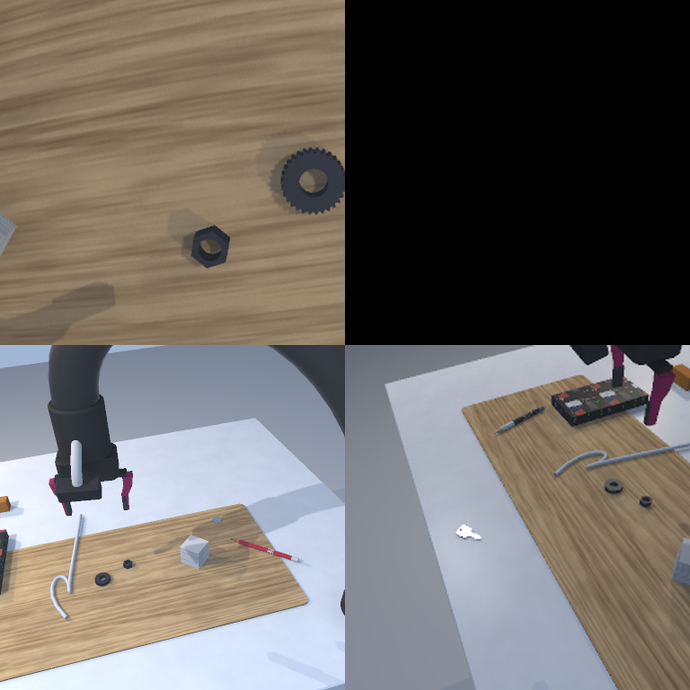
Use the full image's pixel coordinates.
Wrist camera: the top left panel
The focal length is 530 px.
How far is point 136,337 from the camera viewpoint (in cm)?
26.9

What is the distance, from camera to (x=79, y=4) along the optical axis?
23.3cm

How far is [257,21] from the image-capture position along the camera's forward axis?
21.8 cm

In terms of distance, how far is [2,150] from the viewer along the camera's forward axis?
0.258 m

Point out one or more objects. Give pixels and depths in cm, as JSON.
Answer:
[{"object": "nut", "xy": [205, 256], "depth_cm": 24.4}, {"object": "gear", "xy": [319, 197], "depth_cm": 22.3}]
